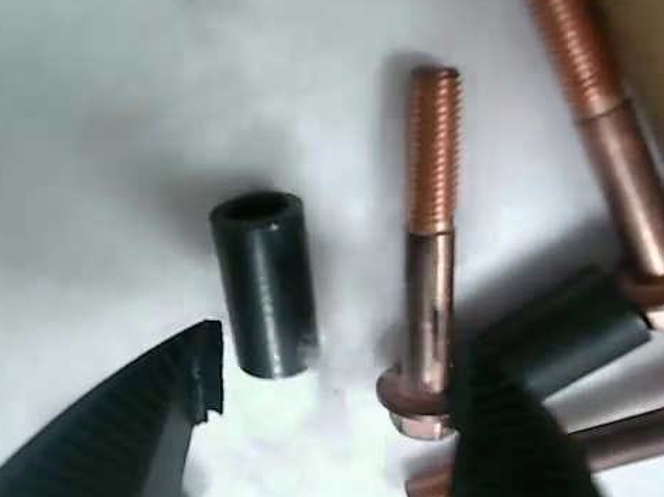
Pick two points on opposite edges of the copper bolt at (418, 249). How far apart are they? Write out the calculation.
True size ≈ 7.5 cm
Edge pixels: (413, 438), (423, 65)
Size in the image = √((423 - 413)² + (438 - 65)²) = 373 px
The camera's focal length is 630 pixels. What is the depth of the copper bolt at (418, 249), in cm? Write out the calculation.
Distance from the camera = focal length · true size / size in the image = 630 · 7.5 / 373 = 12.7 cm
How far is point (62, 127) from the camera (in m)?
0.120
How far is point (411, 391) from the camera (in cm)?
13.3
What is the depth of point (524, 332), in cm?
12.4
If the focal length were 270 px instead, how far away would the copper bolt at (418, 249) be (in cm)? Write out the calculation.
Distance from the camera = focal length · true size / size in the image = 270 · 7.5 / 373 = 5.4 cm
